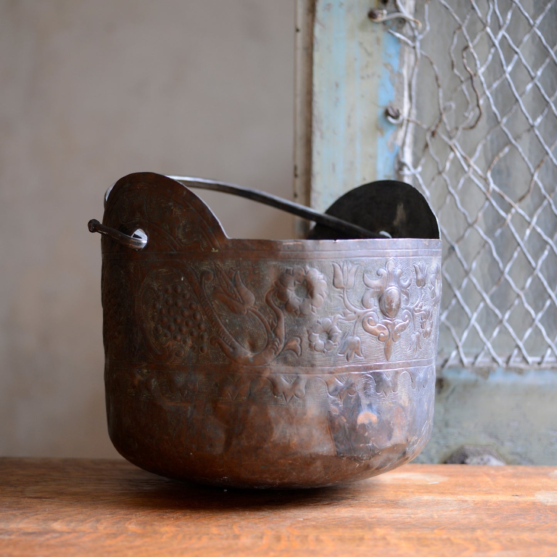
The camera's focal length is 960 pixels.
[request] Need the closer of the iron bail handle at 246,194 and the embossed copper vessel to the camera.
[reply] the embossed copper vessel
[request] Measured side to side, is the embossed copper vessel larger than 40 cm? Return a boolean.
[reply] false
